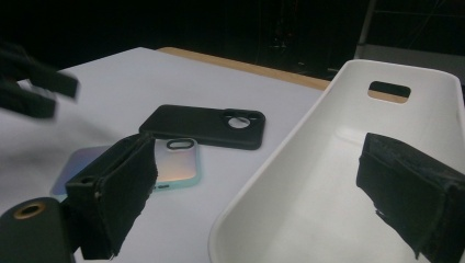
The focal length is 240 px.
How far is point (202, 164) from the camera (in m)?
0.27
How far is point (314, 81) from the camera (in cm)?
50.1
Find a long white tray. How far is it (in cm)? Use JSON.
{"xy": [329, 164], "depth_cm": 26.3}
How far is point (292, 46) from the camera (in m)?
1.98
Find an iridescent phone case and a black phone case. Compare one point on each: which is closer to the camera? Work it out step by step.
Iridescent phone case: at (176, 159), depth ≈ 27.0 cm
Black phone case: at (205, 126), depth ≈ 31.8 cm
Depths: 27.0 < 31.8
Answer: iridescent phone case
